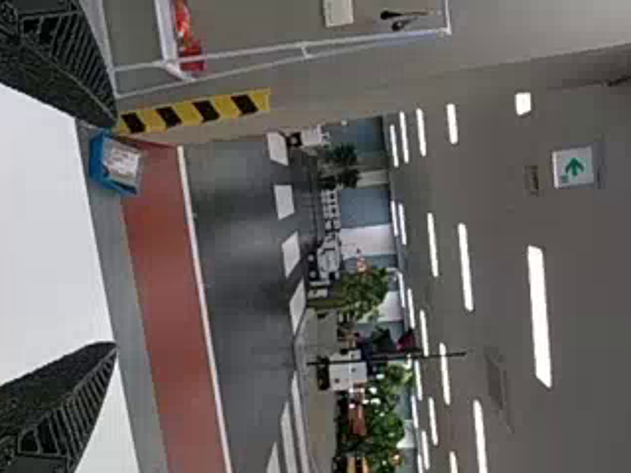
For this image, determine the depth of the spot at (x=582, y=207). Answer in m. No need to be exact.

3.1 meters.

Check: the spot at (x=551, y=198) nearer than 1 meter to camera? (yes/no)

No.

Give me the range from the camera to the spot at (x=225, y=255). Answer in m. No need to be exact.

3.8 meters.

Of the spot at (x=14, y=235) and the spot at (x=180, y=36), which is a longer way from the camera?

The spot at (x=180, y=36).

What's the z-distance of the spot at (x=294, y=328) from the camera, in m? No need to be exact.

6.9 meters.

